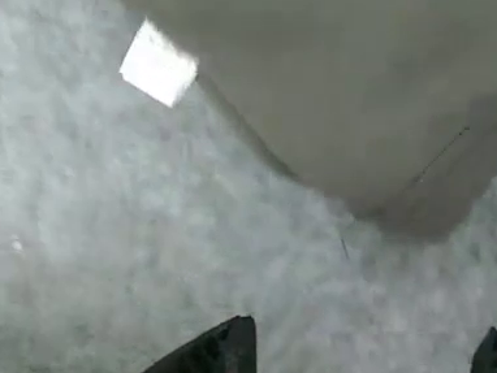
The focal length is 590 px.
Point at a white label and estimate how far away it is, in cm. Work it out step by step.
Position in the image: (159, 61)
Edges: (131, 46), (189, 85)
Size in pixels = √((189 - 131)² + (85 - 46)²) = 70 px
Real size ≈ 1.7 cm
Depth = focal length · real size / size in pixels = 590 · 1.7 / 70 = 14.3 cm
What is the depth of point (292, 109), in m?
0.15
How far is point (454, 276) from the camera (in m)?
0.17
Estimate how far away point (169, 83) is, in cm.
14.9
